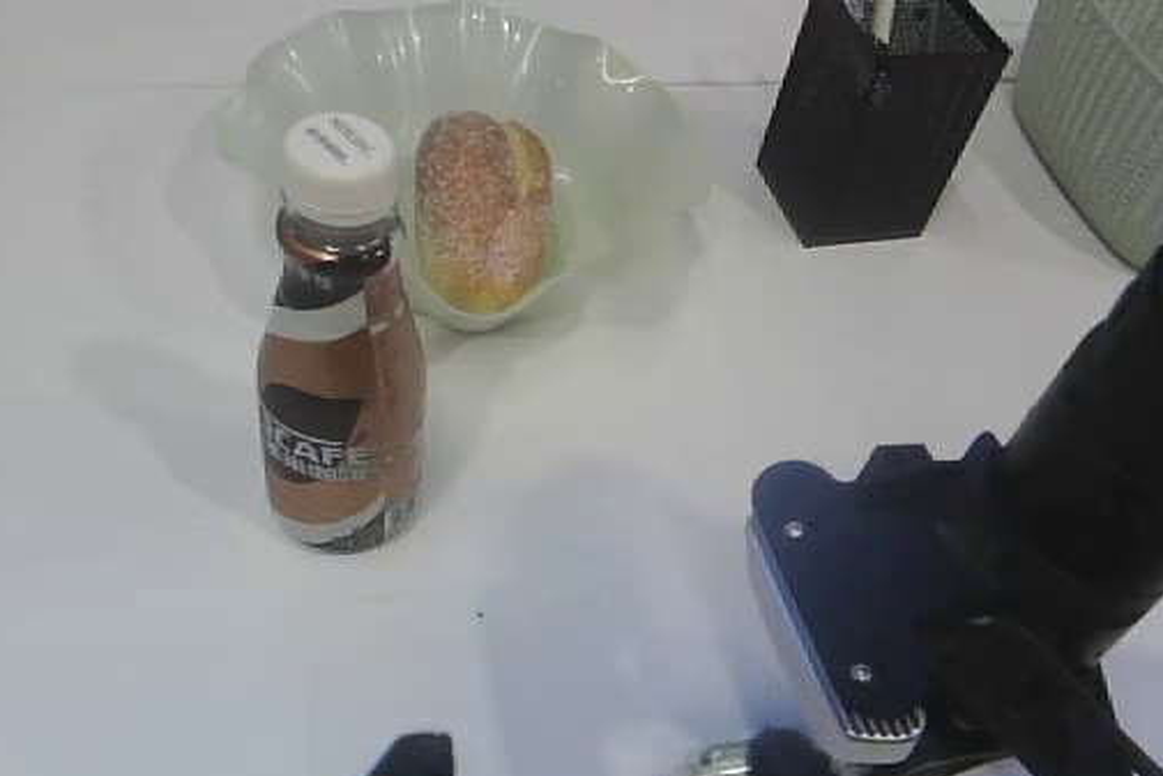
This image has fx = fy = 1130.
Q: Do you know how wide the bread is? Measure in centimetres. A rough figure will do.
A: 6 centimetres
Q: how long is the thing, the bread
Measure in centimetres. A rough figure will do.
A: 9 centimetres
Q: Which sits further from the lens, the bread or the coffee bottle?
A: the bread
